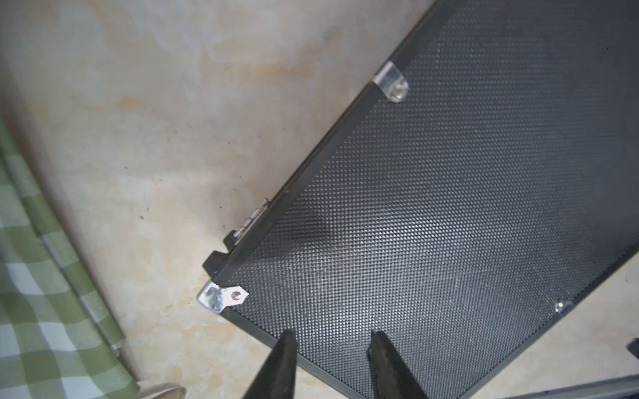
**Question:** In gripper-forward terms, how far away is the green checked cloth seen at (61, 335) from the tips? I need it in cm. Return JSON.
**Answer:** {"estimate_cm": 4.3}

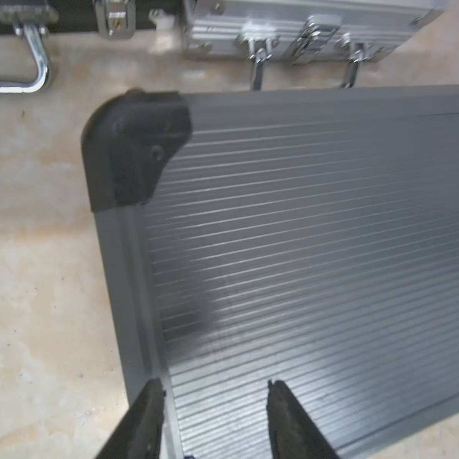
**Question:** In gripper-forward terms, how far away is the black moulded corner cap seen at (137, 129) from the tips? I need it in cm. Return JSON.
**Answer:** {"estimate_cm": 5.3}

